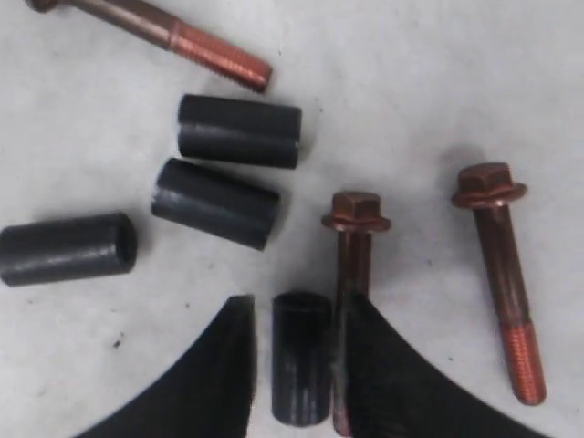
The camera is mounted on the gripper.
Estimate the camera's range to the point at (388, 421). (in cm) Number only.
6.9
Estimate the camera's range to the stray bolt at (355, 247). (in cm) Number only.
13.0
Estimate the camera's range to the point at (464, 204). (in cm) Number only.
13.0
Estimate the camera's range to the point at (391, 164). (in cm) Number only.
14.0
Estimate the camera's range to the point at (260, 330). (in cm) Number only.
14.5
